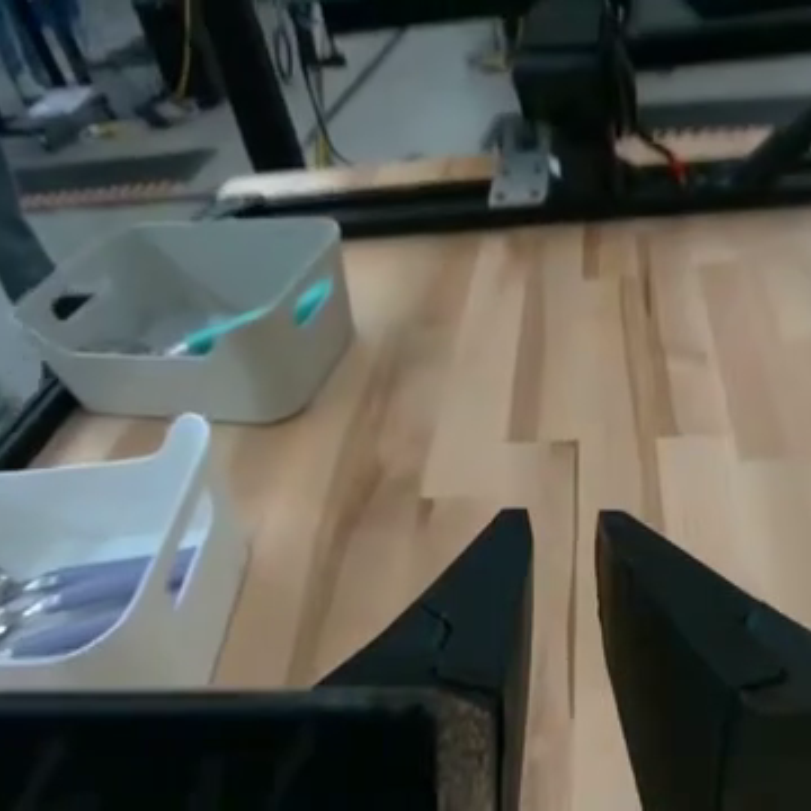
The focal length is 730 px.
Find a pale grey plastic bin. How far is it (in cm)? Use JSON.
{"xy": [172, 278], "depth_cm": 56.4}
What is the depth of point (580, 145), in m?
0.605
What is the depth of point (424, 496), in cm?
40.3
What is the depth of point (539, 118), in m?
0.590
